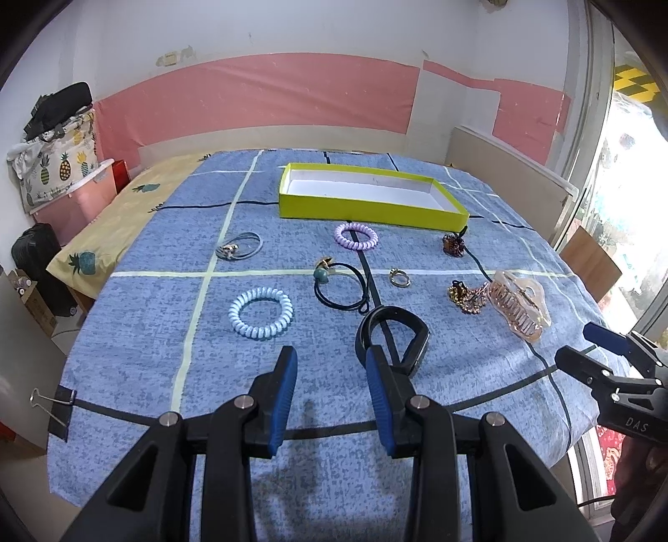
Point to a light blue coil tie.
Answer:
(260, 313)

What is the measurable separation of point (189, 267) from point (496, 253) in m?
0.413

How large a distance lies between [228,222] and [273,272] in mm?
121

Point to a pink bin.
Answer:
(82, 204)

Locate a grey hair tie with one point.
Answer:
[240, 246]

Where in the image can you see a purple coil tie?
(356, 236)

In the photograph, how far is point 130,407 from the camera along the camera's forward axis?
5.08 inches

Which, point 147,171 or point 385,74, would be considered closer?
point 385,74

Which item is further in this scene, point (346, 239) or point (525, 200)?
point (525, 200)

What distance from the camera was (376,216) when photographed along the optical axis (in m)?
0.334

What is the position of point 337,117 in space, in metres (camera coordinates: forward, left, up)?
(1.251, -0.038, 0.976)

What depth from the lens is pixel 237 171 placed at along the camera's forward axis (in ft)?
1.486

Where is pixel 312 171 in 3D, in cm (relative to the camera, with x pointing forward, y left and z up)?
(42.6, 3.2, 20.6)

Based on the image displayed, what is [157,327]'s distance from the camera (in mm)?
184

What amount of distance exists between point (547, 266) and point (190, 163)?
64.02 inches

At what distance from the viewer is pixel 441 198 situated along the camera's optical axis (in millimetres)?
414

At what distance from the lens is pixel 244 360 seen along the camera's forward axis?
0.176 metres

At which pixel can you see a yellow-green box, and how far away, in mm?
(366, 209), 326 mm

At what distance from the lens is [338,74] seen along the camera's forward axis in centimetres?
106.1

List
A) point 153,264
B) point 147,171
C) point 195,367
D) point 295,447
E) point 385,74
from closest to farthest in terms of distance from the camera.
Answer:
point 295,447 < point 195,367 < point 153,264 < point 385,74 < point 147,171

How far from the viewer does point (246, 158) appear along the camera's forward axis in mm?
515

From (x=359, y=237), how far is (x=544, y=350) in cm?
26.0

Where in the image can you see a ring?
(398, 278)
